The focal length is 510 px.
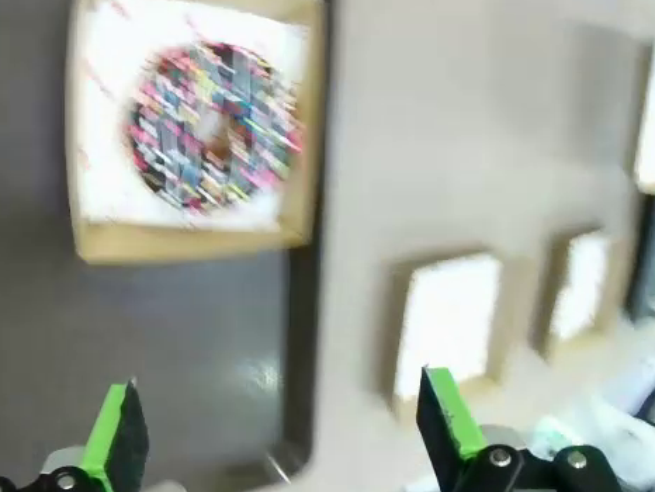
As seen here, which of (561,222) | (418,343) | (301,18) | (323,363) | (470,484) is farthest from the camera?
(561,222)

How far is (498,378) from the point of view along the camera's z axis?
0.484 metres

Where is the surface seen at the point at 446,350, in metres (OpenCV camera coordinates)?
(0.113, 0.099, 0.469)

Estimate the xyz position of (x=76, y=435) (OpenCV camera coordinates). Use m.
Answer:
(-0.170, 0.132, 0.305)

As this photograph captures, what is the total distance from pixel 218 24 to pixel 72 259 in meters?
0.162

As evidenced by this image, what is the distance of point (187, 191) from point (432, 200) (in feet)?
0.724

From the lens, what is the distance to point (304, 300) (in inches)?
13.79

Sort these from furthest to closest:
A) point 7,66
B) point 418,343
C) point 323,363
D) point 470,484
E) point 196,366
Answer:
point 418,343 → point 323,363 → point 196,366 → point 7,66 → point 470,484

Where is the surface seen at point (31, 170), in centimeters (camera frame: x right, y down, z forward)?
(-16.6, -4.1, 25.1)

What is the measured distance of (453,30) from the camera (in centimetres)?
37.5

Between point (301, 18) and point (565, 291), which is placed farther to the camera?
point (565, 291)

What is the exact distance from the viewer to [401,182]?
38.8 cm

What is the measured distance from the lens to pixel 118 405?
0.372 ft

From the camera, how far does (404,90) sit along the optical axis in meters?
0.366

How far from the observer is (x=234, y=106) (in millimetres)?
256

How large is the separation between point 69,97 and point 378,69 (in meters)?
0.212

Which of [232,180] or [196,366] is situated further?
[196,366]

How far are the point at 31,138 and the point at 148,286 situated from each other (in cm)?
11.6

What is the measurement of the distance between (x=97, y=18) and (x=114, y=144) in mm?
69

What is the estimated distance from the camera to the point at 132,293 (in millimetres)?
301

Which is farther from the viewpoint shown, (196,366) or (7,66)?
(196,366)

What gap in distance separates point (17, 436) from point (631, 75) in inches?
28.39

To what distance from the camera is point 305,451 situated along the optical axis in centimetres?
38.6
